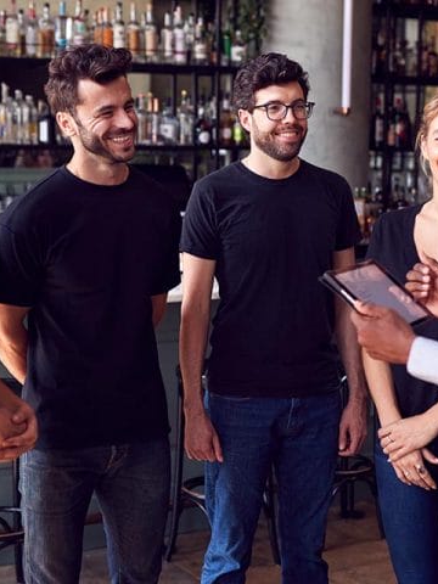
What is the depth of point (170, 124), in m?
6.973
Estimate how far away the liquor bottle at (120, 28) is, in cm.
676.6
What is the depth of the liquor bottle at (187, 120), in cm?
704.3
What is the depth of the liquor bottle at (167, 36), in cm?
691.8
